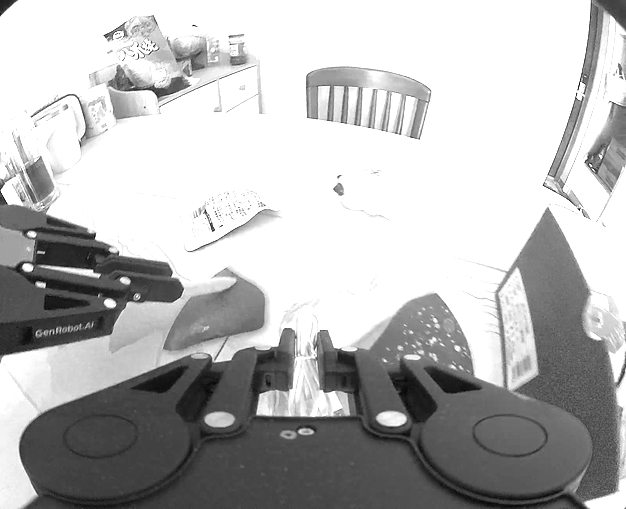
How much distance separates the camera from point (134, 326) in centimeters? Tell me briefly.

I'd estimate 21 centimeters.

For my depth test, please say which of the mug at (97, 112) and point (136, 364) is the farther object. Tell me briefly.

The farther one is the mug at (97, 112).

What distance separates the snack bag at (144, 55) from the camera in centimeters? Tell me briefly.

Looks like 51 centimeters.

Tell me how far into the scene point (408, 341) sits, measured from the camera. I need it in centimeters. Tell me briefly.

Roughly 21 centimeters from the viewpoint.

